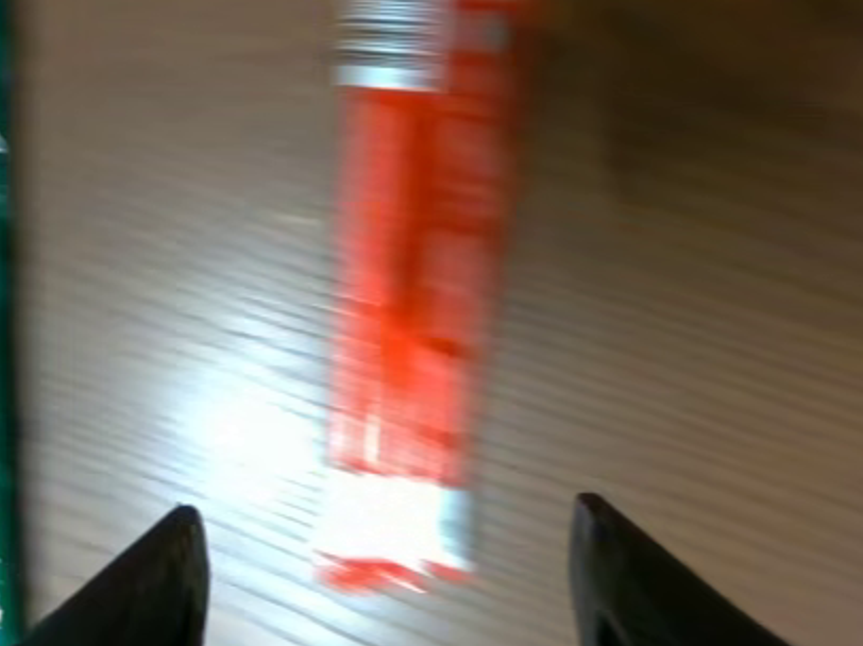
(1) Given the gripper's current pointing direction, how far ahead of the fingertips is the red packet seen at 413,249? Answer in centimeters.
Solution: 6.8 cm.
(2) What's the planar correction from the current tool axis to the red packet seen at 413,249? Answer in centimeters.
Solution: Right 0.8 cm, up 2.1 cm.
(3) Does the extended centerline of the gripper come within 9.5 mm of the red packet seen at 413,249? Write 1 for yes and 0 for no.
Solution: 0
